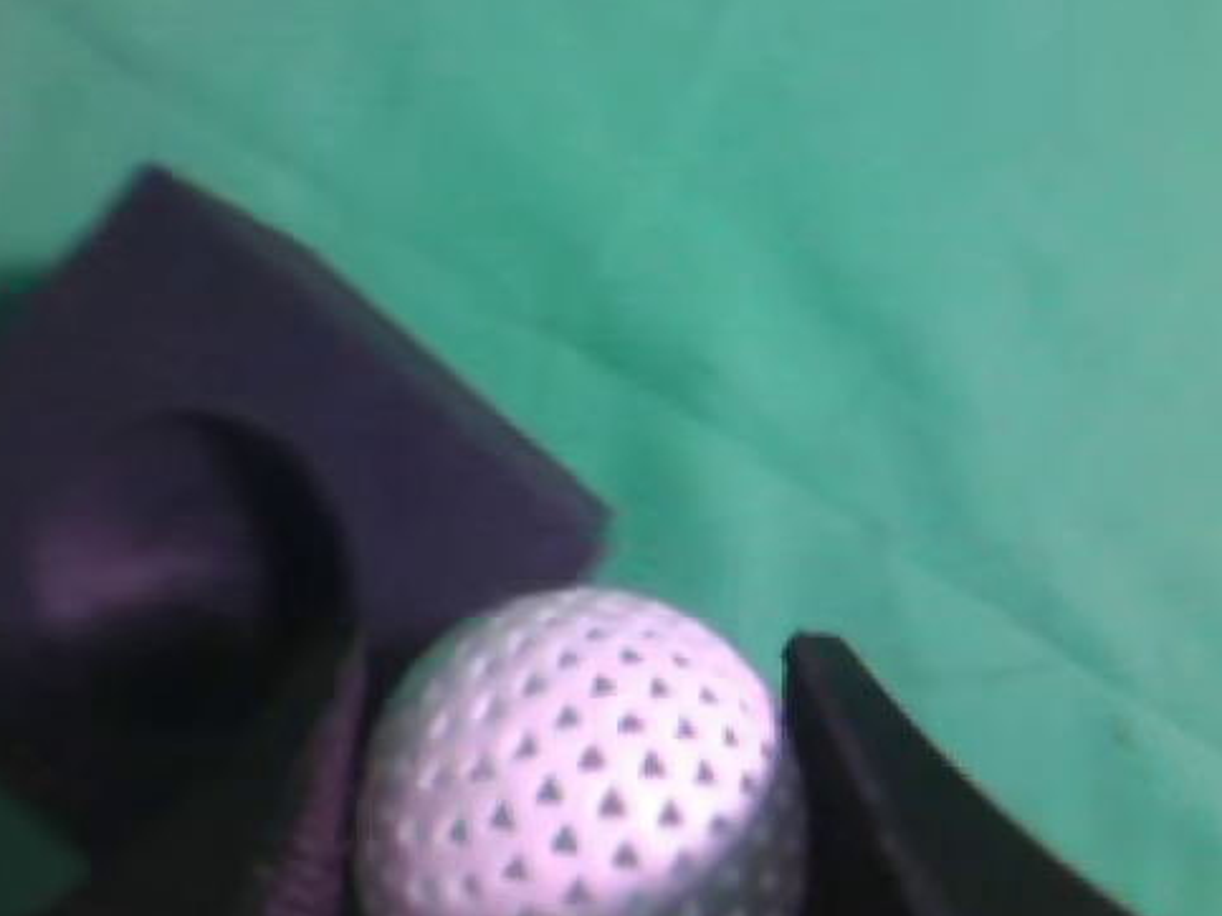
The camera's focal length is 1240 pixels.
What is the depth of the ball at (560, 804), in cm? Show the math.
True span ≈ 3.5 cm
Edge pixels: (360, 804), (800, 804)
Span in pixels = 800 - 360 = 440 px
Distance = focal length * true span / span in pixels = 1240 * 3.5 / 440 = 9.9 cm
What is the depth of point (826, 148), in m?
0.256
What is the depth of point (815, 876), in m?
0.098
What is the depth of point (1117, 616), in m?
0.246
